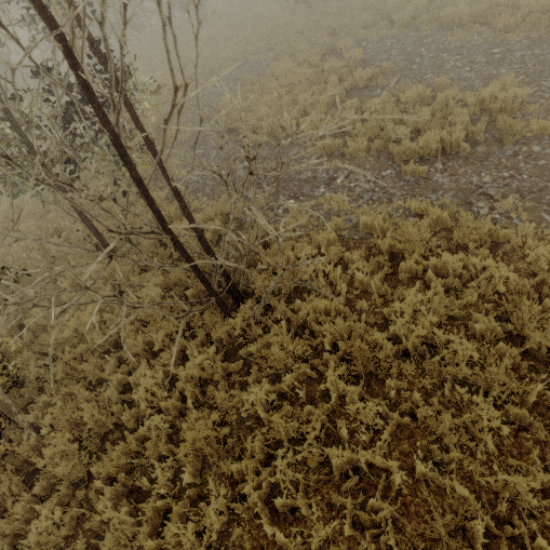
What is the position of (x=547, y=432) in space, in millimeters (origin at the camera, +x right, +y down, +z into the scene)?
(2861, 1643, 3785)

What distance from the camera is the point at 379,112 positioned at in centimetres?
864

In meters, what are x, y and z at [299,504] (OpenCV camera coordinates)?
(0.26, 2.38, 3.79)

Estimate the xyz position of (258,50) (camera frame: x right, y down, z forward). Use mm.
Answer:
(-828, -11511, 16933)

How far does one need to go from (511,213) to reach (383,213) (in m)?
2.10

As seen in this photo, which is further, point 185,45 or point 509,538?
point 185,45

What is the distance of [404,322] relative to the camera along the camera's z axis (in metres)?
4.75

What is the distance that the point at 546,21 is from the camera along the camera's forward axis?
10144 millimetres

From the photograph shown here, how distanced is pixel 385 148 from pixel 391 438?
6.55m

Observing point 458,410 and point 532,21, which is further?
point 532,21

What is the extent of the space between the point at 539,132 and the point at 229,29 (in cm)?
2037

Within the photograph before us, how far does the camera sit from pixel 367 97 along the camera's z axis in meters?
10.3

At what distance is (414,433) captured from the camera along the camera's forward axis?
4226mm

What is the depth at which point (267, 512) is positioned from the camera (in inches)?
159

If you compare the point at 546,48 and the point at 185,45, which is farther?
the point at 185,45

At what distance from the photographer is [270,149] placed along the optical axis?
32.2ft

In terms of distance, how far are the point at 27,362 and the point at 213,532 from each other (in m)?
4.48

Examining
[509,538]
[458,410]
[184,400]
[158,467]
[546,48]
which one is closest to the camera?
[509,538]

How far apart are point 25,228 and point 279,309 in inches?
325

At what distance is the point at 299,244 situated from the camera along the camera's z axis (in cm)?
651

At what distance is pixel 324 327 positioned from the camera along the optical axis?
512cm

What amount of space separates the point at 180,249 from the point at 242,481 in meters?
2.99

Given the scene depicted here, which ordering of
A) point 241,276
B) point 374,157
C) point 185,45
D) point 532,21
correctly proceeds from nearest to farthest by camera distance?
point 241,276 < point 374,157 < point 532,21 < point 185,45
